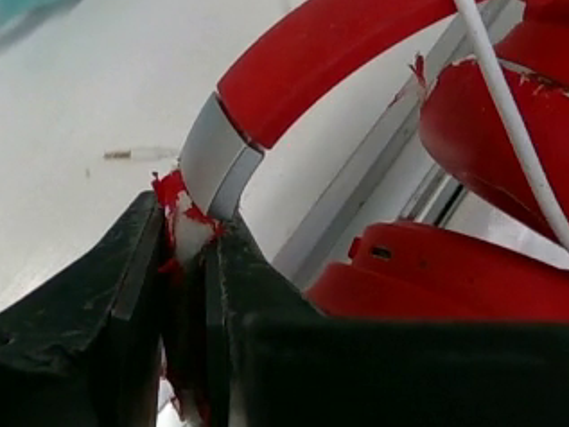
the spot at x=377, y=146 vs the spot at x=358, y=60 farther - the spot at x=377, y=146
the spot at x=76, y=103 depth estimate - 384 mm
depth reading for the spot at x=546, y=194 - 129 mm
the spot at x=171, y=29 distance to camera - 400 mm
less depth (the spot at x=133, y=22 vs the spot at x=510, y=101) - the spot at x=510, y=101
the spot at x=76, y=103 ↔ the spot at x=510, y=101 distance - 304 mm
